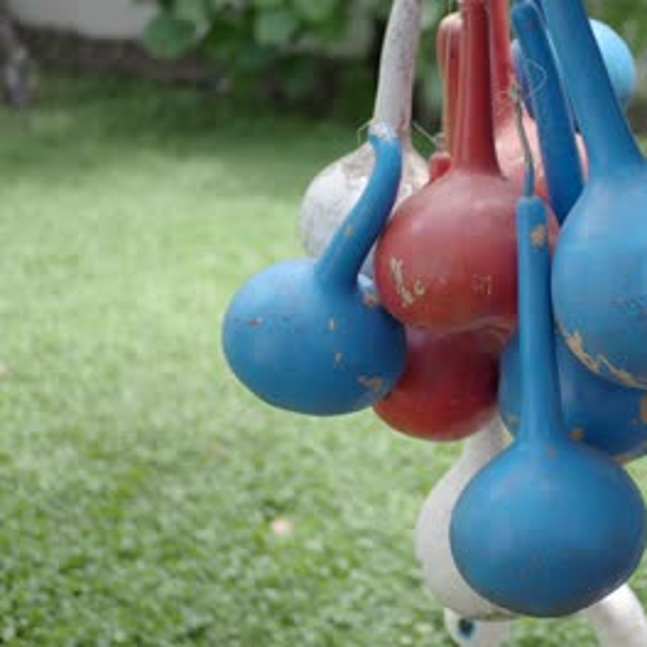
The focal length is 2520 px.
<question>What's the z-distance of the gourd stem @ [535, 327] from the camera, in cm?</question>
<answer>The gourd stem @ [535, 327] sits about 166.5 centimeters away.</answer>
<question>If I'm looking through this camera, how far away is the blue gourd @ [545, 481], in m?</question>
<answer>It's roughly 1.660 meters from the lens.</answer>
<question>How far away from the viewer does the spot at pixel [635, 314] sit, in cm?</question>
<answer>Depth: 157.3 centimeters.</answer>
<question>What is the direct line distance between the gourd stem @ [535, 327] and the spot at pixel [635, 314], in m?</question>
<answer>~0.112 meters</answer>
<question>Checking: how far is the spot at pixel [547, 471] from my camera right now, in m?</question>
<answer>Close to 1.664 meters.</answer>
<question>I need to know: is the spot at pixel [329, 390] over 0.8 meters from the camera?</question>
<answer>yep</answer>
